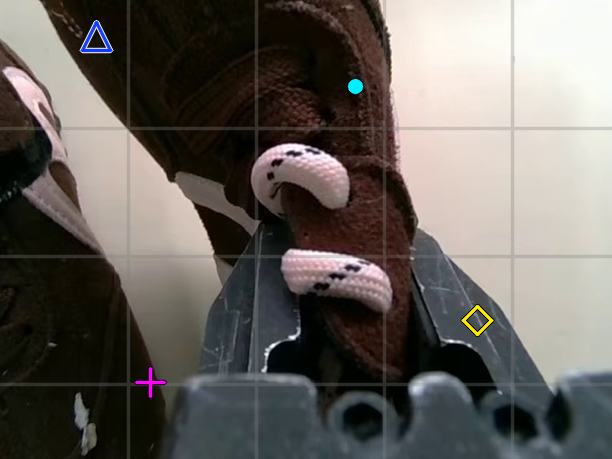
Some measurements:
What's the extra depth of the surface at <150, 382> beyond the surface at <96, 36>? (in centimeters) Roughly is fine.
6 cm
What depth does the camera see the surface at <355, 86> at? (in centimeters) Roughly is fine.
7 cm
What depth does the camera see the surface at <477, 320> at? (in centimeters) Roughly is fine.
6 cm
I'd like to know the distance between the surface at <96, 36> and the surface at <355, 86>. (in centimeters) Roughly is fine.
5 cm
